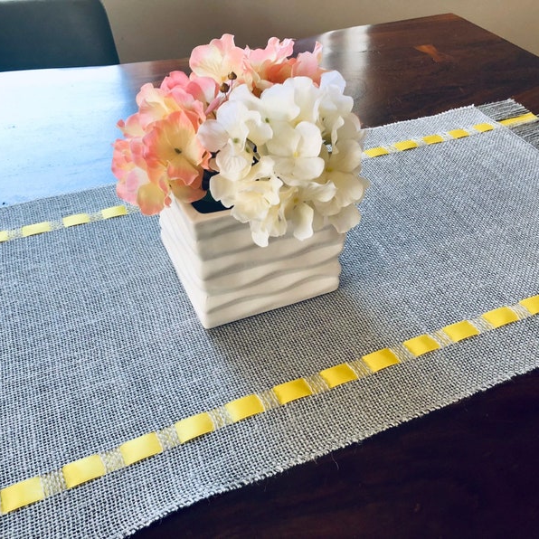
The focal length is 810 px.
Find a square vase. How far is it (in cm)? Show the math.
Location: (245, 265)
Endpoints: (167, 252), (337, 279)
Size in the image = √((337 - 167)² + (279 - 252)²) = 172 px
Actual size ≈ 14.1 cm
Distance = focal length · actual size / size in the image = 810 · 14.1 / 172 = 66.4 cm
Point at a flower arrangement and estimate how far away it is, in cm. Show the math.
Location: (246, 141)
Endpoints: (119, 127), (360, 152)
Size in the image = √((360 - 119)² + (152 - 127)²) = 242 px
Actual size ≈ 17.7 cm
Distance = focal length · actual size / size in the image = 810 · 17.7 / 242 = 59.2 cm
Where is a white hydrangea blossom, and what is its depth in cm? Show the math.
Location: (288, 156)
Endpoints: (244, 86), (318, 229)
Size in the image = √((318 - 244)² + (229 - 86)²) = 161 px
Actual size ≈ 11.6 cm
Distance = focal length · actual size / size in the image = 810 · 11.6 / 161 = 58.4 cm
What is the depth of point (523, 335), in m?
0.667
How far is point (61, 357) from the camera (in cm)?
64.3
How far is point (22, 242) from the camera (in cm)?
75.7
